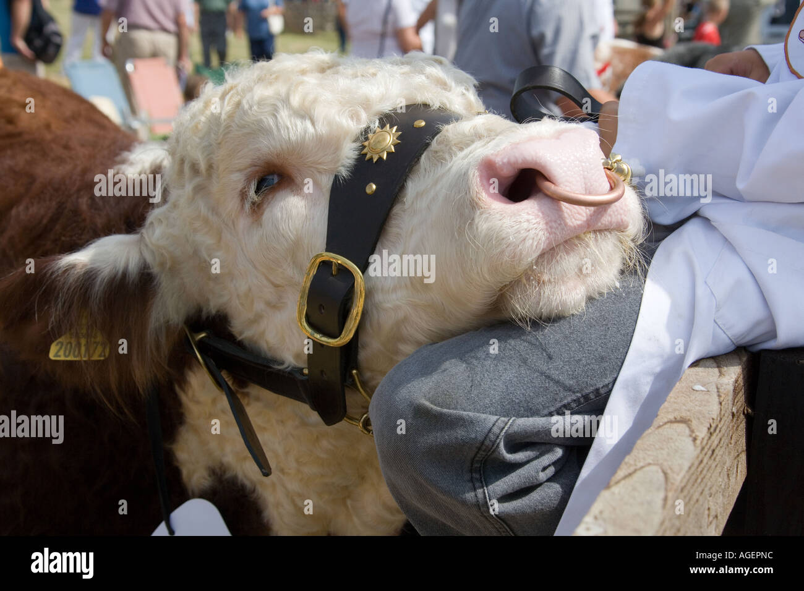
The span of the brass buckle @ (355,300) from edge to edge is 2.0 inches.
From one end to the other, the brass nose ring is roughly 2.3 inches.
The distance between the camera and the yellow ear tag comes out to 35.1 inches.
